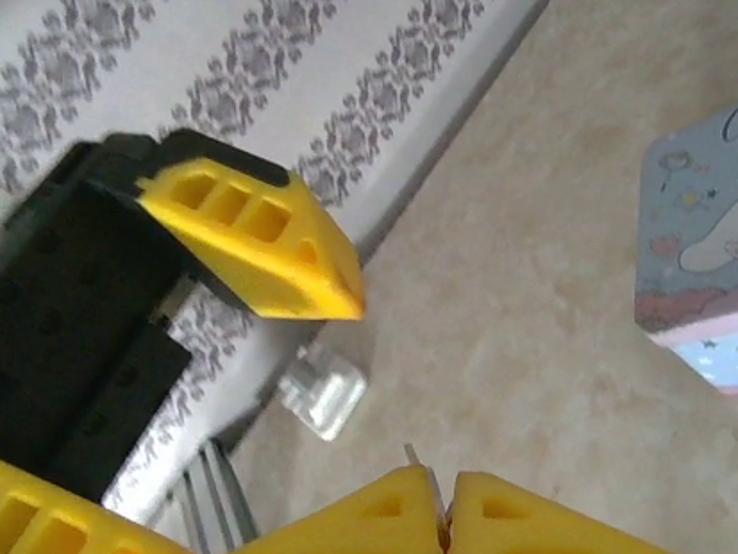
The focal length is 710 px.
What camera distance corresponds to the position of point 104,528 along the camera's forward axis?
150 mm

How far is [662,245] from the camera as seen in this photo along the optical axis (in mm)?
340

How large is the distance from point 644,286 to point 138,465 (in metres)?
0.633

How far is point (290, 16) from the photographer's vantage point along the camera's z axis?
72.0cm

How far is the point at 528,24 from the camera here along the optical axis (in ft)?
2.685

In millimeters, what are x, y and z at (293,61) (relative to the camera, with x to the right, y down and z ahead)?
(-77, -225, 734)

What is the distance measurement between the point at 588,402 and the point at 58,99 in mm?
545

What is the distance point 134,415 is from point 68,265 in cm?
5.2

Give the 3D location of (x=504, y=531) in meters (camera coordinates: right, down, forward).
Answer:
(0.014, 0.027, 0.074)

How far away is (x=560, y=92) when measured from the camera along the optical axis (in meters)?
0.638

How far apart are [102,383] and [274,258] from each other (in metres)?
0.075

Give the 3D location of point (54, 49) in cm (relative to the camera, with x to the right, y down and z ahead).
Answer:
(-28.6, -20.8, 65.7)

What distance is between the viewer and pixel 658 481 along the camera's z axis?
1.182ft

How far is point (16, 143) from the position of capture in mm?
667

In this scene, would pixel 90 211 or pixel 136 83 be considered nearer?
pixel 90 211

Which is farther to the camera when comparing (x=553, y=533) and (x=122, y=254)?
(x=122, y=254)

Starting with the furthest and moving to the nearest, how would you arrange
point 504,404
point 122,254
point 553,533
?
point 504,404
point 122,254
point 553,533

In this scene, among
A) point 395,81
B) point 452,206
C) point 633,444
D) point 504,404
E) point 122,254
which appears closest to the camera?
point 122,254

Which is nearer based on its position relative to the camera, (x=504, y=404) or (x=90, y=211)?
(x=90, y=211)

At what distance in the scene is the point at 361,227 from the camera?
81.5 cm

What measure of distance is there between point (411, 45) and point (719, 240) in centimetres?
53.1

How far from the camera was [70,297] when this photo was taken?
0.658ft

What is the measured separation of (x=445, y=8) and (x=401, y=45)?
0.069 metres
